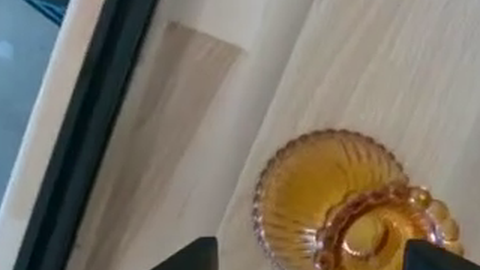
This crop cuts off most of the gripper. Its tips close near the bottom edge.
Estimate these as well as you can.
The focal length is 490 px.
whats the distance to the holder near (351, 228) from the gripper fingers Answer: 1.1 in
